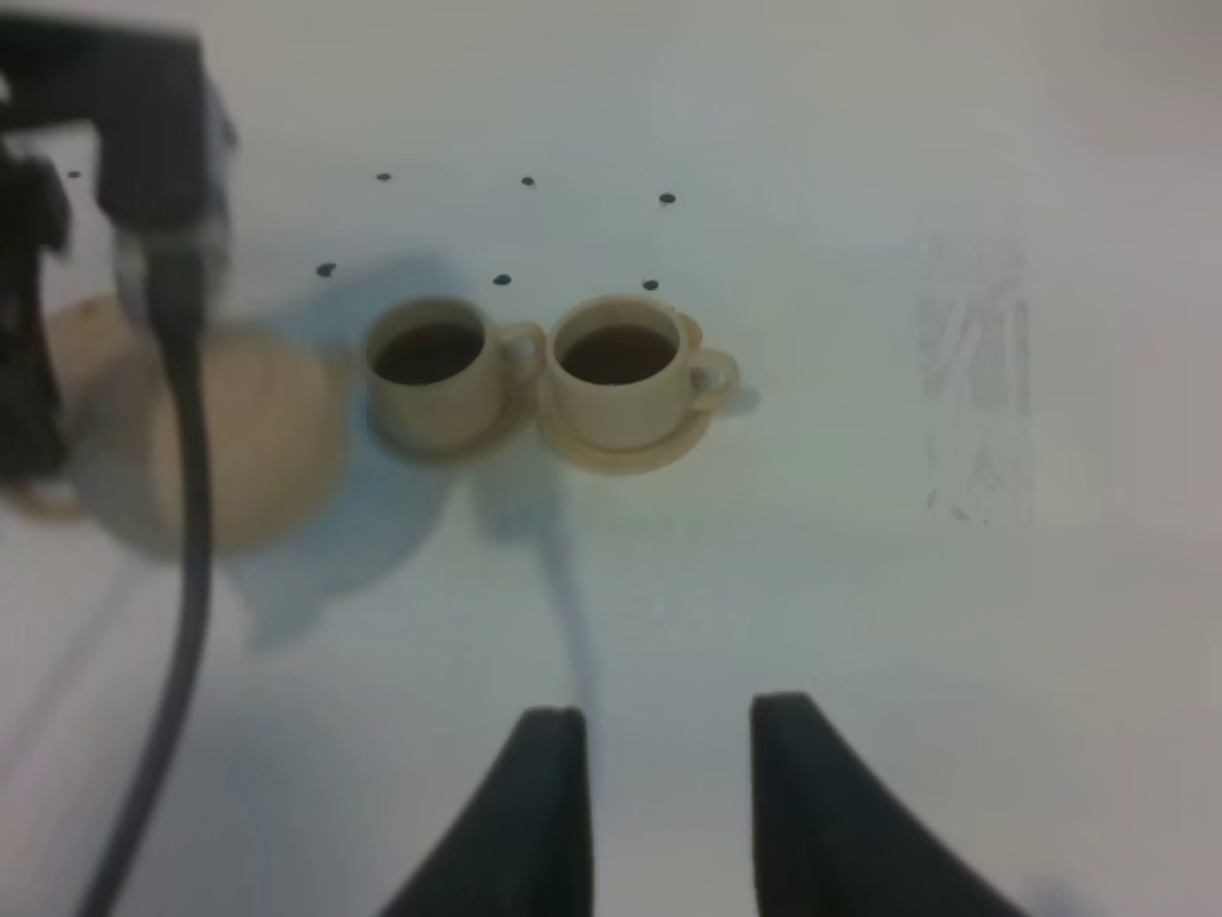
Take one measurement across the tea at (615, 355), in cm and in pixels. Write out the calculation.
Real size ~ 4.0 cm
Endpoints: (564, 355), (674, 355)
Size in pixels = 674 - 564 = 110 px
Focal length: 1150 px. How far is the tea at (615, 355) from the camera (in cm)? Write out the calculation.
Distance = focal length * real size / size in pixels = 1150 * 4.0 / 110 = 41.8 cm
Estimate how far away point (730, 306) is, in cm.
47.1
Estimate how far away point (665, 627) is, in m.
0.378
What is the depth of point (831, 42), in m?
0.583
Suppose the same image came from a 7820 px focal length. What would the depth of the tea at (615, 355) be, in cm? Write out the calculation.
Distance = focal length * real size / size in pixels = 7820 * 4.0 / 110 = 284.4 cm
